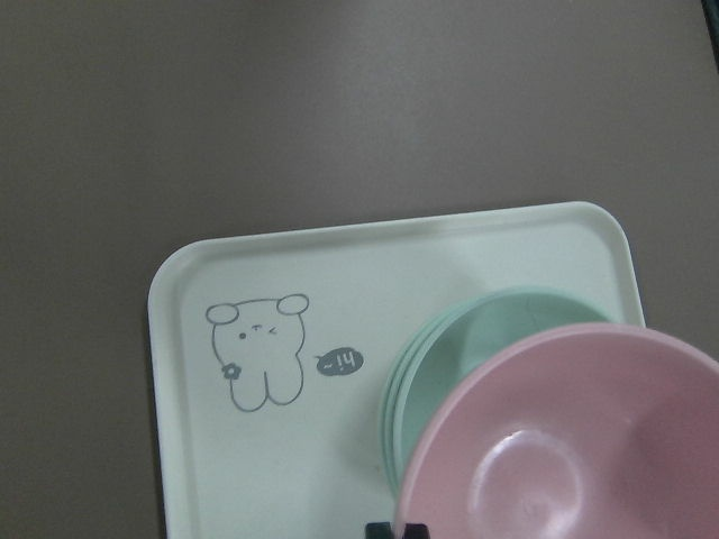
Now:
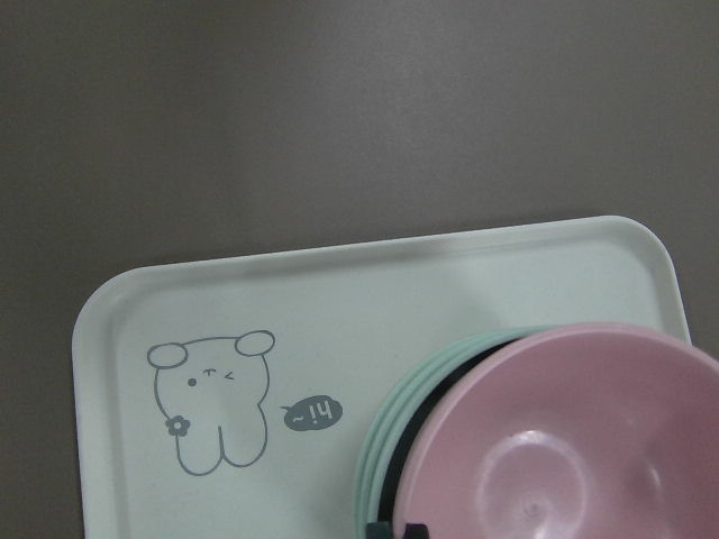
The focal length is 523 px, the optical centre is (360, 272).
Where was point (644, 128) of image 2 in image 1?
[607, 130]
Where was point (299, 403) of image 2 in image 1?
[329, 353]
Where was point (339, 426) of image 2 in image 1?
[361, 372]
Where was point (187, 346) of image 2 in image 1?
[238, 306]
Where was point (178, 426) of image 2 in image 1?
[231, 371]
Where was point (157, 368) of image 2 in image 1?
[214, 324]
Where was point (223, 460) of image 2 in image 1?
[267, 400]
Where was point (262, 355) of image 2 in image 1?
[299, 314]
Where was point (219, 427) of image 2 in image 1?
[265, 372]
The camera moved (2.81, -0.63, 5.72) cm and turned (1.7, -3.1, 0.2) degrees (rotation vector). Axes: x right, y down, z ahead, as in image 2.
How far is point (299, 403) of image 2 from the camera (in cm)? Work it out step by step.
Same point in image 1: (329, 353)
Lens distortion: small
Corrected for the turn = (329, 353) rotated by (-1.7, 3.1, -0.2) degrees = (358, 369)
Shift in x = 358 - 299 = 59 px
Pixels from centre = 358 - 360 = -2 px
Depth = (focal length × move right - pixels from centre × move ahead) / shift = (523 × 2.81 - (-2) × 5.72) / 59 = (1469.63 - (-11.44)) / 59 = 1481.07 / 59 = 25.1 cm
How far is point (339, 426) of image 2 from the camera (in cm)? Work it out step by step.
Same point in image 1: (361, 372)
Lens distortion: small
Corrected for the turn = (361, 372) rotated by (-1.7, 3.1, -0.2) degrees = (390, 388)
Shift in x = 390 - 339 = 51 px
Pixels from centre = 390 - 360 = 30 px
Depth = (focal length × move right - pixels from centre × move ahead) / shift = (523 × 2.81 - 30 × 5.72) / 51 = (1469.63 - 171.6) / 51 = 1298.03 / 51 = 25.5 cm
